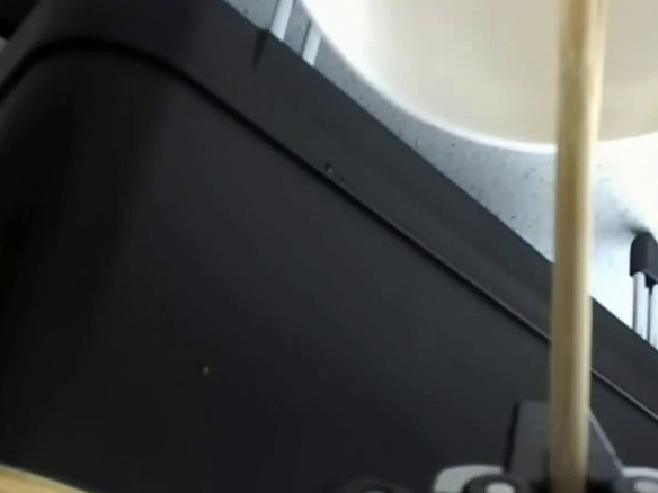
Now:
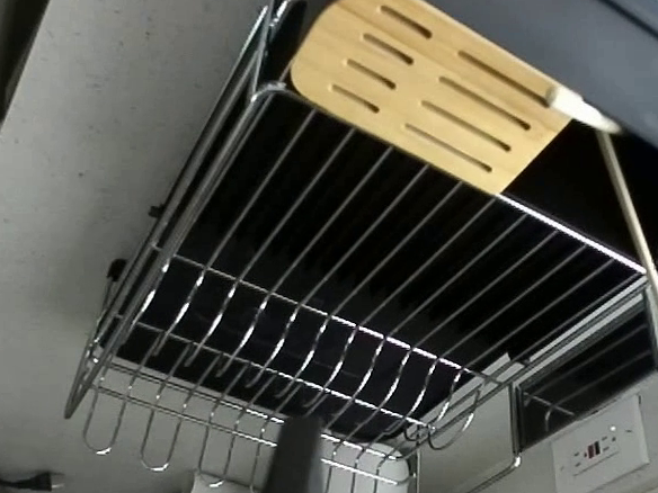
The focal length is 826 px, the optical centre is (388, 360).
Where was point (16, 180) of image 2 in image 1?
out of view
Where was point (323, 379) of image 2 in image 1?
out of view
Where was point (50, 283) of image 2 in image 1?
out of view
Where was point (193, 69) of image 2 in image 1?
out of view
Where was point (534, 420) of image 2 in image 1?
out of view
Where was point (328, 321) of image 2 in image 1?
hidden
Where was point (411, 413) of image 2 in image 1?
out of view
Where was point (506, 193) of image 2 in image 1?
out of view
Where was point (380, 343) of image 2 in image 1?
hidden
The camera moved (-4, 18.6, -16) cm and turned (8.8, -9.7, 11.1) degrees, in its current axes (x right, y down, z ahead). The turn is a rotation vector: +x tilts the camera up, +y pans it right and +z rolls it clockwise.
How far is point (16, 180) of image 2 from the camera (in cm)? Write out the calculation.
Same point in image 1: out of view, so can't triangulate
Depth ≈ 64.8 cm
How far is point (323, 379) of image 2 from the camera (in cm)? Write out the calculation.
Same point in image 1: out of view, so can't triangulate
Depth ≈ 70.7 cm
